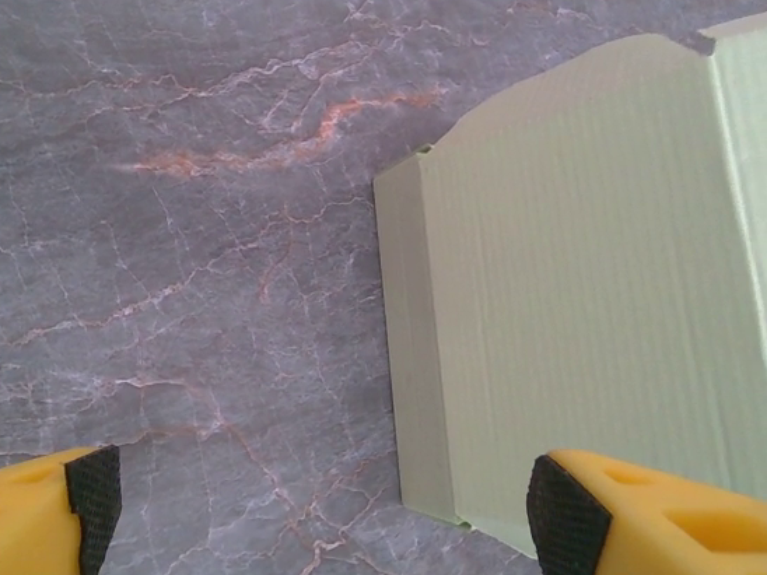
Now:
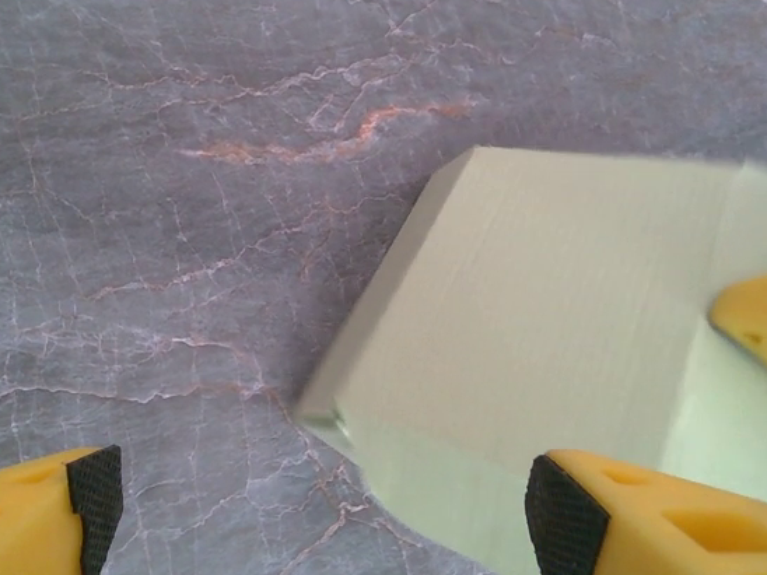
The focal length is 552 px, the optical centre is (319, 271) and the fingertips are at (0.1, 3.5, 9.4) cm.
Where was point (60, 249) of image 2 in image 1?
out of view
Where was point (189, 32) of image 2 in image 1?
[118, 28]
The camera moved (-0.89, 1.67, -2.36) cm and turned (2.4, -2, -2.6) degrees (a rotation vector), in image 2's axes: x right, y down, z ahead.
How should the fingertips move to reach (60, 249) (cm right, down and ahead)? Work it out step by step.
Same point in image 1: out of view, so can't triangulate
Depth ≈ 20.3 cm
Right of the camera = (x - centre x) × depth / focal length = (60 - 319) × 20.3 / 552 = -9.5 cm
Down from the camera = (y - centre y) × depth / focal length = (249 - 271) × 20.3 / 552 = -0.8 cm
Offset = (right, down, depth) - fingertips = (-9.5, -0.8, 20.3) - (0.1, 3.5, 9.4) = (-9.6, -4.3, 10.9) cm
Between the fingers? no
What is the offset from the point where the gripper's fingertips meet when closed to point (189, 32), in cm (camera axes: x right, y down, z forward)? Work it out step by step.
Same point in image 1: (118, 28)
Lens distortion: small
Corrected for the turn = (118, 28) rotated by (-2.4, 2, 2.6) degrees = (153, 50)
Disparity in x = 153 - 189 = -36 px
Pixels from centre = 153 - 319 = -166 px
Depth = (focal length × move right - pixels from centre × move ahead) / disparity = (552 × (-0.89) - (-166) × (-2.36)) / (-36) = (-491.28 - 391.76) / (-36) = -883.04 / (-36) = 24.5 cm
Right of the camera = (x - centre x) × depth / focal length = (189 - 319) × 24.5 / 552 = -5.8 cm
Down from the camera = (y - centre y) × depth / focal length = (32 - 271) × 24.5 / 552 = -10.6 cm
Offset = (right, down, depth) - fingertips = (-5.8, -10.6, 24.5) - (0.1, 3.5, 9.4) = (-5.9, -14.1, 15.1) cm
Between the fingers? no
